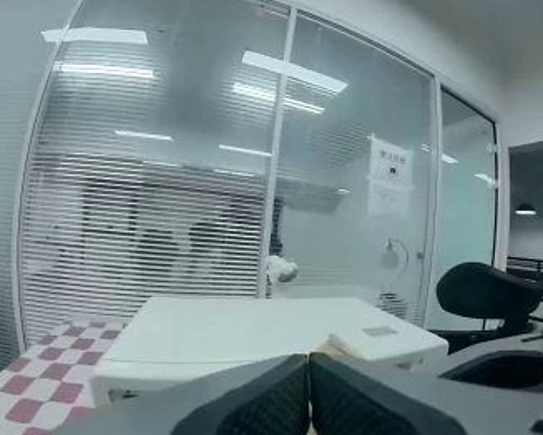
Question: Next, the distance between the point at (218, 190) and the point at (301, 128). Give it in feet.
Answer: 1.6ft

Question: Next, the distance between the point at (372, 246) and the point at (145, 356). Give it in feet.
Answer: 3.9ft

Question: Next, the distance between the point at (477, 143) and the point at (372, 238). Give it in feet.
Answer: 4.4ft

Question: From where the camera sits, does the point at (372, 246) lie nearer than the point at (145, 356)? (yes/no)
Answer: no

Question: Which is the more faraway one, the point at (410, 7) or the point at (301, 128)?
Answer: the point at (410, 7)

Question: Of the point at (218, 190) and the point at (477, 143), which has the smaller depth?
Answer: the point at (218, 190)

Question: i need the depth for the point at (372, 238)
Give it in feet.
Answer: 4.0ft

